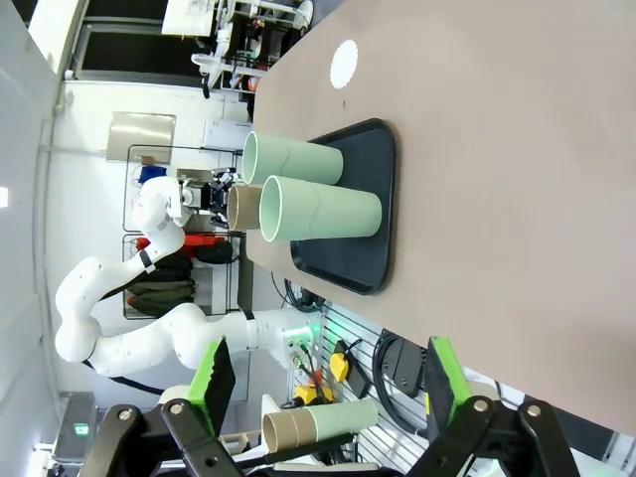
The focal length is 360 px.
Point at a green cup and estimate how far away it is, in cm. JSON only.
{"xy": [299, 209], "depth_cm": 44.1}
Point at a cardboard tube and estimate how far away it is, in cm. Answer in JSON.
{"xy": [243, 199], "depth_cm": 62.0}
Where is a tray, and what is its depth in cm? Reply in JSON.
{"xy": [354, 263], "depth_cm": 57.6}
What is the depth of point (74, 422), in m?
3.369
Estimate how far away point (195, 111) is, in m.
3.989
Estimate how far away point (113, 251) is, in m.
3.772
